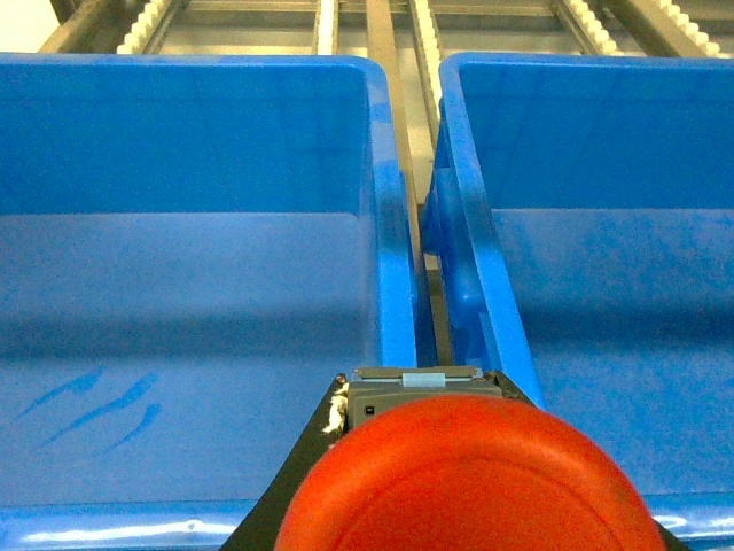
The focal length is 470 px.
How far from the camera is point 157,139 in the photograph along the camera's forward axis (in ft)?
1.27

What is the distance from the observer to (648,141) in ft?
1.34

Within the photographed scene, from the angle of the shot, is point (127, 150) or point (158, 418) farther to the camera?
point (127, 150)

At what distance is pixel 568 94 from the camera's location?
14.41 inches

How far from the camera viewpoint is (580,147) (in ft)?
1.35

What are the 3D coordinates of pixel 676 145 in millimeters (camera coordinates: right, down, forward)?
(269, -128, 416)

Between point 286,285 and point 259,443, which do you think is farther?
point 286,285

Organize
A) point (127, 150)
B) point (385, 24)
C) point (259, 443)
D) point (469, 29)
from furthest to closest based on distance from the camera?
point (469, 29)
point (385, 24)
point (127, 150)
point (259, 443)

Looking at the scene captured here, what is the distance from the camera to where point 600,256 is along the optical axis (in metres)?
0.45

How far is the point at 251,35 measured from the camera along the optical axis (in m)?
0.89

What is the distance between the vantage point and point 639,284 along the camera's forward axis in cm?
43.6

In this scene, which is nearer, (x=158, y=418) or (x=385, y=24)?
(x=158, y=418)

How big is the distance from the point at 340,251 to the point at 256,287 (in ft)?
0.27

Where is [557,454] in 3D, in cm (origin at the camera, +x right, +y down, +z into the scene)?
(2.6, 2.4, 6.7)

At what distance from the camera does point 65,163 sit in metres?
0.40

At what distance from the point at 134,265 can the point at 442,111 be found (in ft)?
1.00

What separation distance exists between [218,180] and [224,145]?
4.4cm

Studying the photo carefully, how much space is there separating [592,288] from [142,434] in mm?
398

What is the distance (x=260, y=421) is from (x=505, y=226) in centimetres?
29.2

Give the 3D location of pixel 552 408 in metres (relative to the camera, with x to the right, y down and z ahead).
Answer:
(0.137, 0.096, 0.364)

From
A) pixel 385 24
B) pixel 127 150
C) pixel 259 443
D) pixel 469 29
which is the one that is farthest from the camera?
pixel 469 29

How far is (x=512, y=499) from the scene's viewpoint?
0.202 feet

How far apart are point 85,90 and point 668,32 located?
85.4 centimetres
